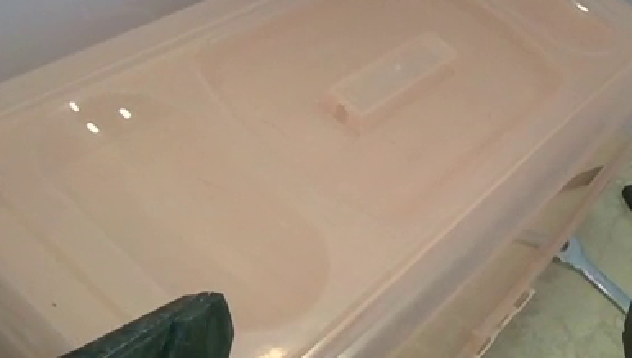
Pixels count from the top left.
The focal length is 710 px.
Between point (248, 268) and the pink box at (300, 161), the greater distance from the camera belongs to the pink box at (300, 161).
